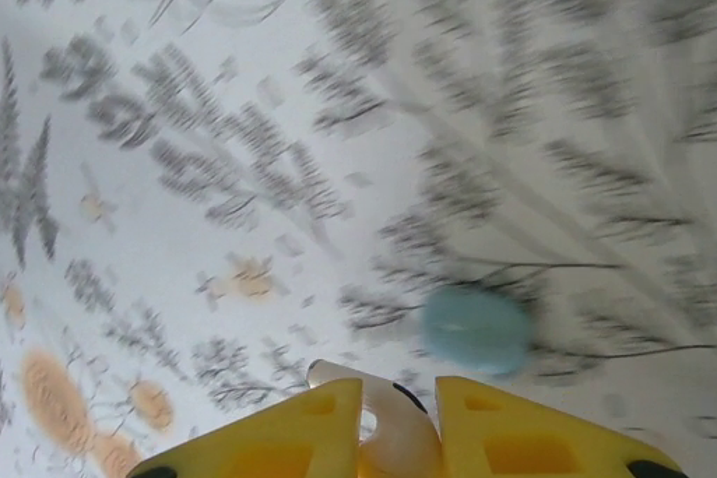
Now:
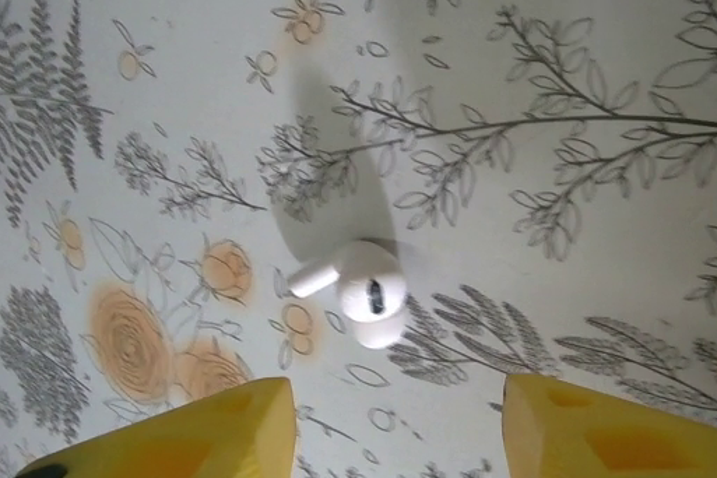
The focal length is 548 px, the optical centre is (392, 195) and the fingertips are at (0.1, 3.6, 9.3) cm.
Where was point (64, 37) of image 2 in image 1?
[32, 144]
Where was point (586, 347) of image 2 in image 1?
out of view
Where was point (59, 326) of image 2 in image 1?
out of view
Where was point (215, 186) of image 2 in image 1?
[154, 344]
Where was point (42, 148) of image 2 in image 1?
out of view
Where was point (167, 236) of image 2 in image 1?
[104, 352]
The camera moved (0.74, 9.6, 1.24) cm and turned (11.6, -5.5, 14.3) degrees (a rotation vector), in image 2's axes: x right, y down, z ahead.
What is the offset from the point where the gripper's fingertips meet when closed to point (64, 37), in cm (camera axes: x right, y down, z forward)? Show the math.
Match in image 1: (32, 144)
Lens distortion: small
Corrected for the turn = (32, 144) rotated by (-11.6, 5.5, -14.3) degrees = (109, 335)
Shift in y = 335 − 37 = 298 px
Pixels from centre = 335 − 195 = 140 px
Depth = (focal length × move down − pixels from centre × move ahead) / shift = (548 × 9.6 − 140 × 1.24) / 298 = (5260.8 − 173.6) / 298 = 5087.2 / 298 = 17.1 cm
Right of the camera ≈ -10.4 cm
Down from the camera ≈ -5.0 cm
From the fingertips = (right, down, depth) − fingertips = (-10.4, -5.0, 17.1) − (0.1, 3.6, 9.3) = (-10.5, -8.6, 7.8) cm
If I closed now, would that point be between the fingertips? no
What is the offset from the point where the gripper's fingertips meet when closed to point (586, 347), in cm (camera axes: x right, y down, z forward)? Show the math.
Match in image 1: out of view, so can't triangulate
Depth ≈ 10.4 cm
Right of the camera = (x − centre x) × depth / focal length = (586 − 392) × 10.4 / 548 = 3.7 cm
Down from the camera = (y − centre y) × depth / focal length = (347 − 195) × 10.4 / 548 = 2.9 cm
From the fingertips = (right, down, depth) − fingertips = (3.7, 2.9, 10.4) − (0.1, 3.6, 9.3) = (3.6, -0.7, 1.1) cm
If I closed now, would that point be between the fingertips? maybe
